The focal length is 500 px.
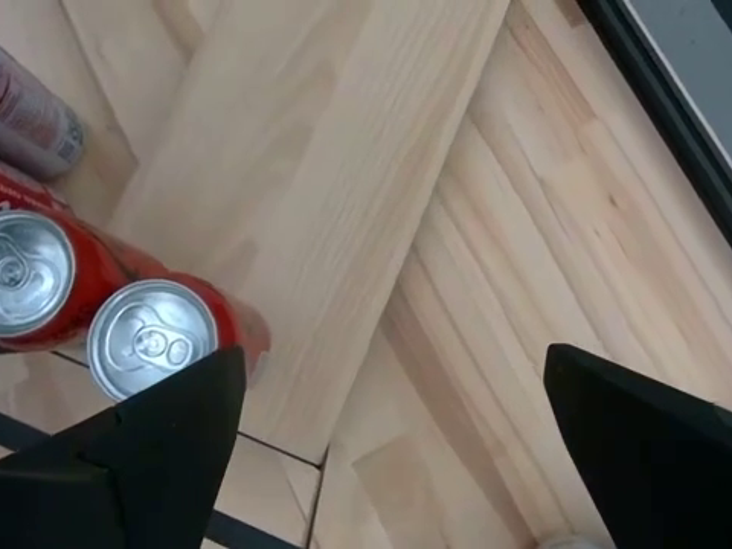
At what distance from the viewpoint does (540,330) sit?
0.38m

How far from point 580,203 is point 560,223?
2.3cm

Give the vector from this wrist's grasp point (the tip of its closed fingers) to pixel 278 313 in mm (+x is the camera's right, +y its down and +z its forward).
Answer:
(-67, 7, 222)

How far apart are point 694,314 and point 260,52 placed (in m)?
0.38

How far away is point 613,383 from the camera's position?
8.5 cm

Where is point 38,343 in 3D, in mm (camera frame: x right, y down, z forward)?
(-142, 30, 211)

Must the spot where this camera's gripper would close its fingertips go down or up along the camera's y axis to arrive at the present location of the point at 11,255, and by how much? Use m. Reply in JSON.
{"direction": "up", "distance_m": 0.027}

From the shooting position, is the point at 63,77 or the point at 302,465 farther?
the point at 63,77

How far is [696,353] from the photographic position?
382mm

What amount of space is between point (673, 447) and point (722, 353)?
1.273ft

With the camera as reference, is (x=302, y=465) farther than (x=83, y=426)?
Yes

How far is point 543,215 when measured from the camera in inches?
15.50

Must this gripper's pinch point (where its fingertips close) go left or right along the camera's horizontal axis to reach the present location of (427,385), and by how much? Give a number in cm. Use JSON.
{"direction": "right", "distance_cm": 3.7}

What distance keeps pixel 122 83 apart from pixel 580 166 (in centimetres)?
37.5

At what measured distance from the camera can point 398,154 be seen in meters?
0.35

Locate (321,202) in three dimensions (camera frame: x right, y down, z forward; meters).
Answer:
(-0.031, -0.050, 0.344)

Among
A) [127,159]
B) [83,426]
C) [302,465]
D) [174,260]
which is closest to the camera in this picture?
[83,426]

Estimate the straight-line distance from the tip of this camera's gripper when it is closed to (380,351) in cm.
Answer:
26.6

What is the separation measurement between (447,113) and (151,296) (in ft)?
0.80

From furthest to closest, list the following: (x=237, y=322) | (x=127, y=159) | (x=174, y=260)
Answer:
1. (x=127, y=159)
2. (x=174, y=260)
3. (x=237, y=322)

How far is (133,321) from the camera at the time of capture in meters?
0.20

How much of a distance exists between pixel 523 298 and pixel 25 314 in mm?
319

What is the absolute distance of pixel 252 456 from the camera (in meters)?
0.36

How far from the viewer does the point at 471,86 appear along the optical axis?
1.184 ft

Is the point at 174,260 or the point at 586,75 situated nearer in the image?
the point at 174,260

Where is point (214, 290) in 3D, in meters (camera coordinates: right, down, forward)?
(-0.068, 0.007, 0.222)

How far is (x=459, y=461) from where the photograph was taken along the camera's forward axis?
363 mm
